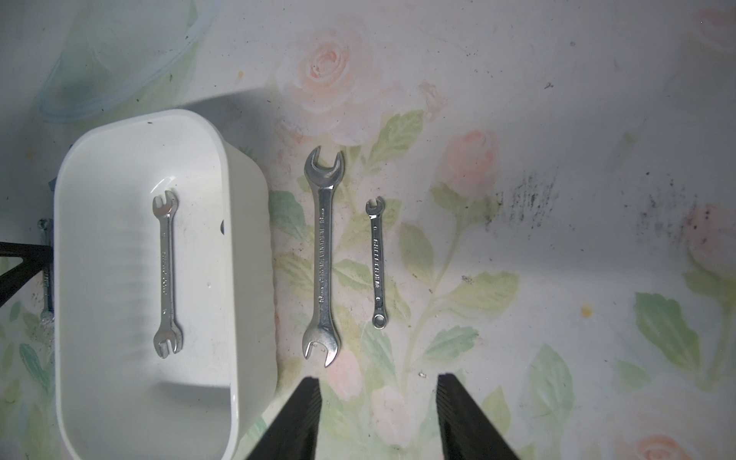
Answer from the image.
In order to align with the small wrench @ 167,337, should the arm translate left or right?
To center on the small wrench @ 167,337, the arm must translate left.
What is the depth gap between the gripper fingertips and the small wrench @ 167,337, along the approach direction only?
Along the gripper's pointing direction, the small wrench @ 167,337 lies ahead of the fingertips by 12.1 centimetres.
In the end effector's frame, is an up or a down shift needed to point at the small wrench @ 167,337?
In the tool frame, the vertical direction toward the small wrench @ 167,337 is down.
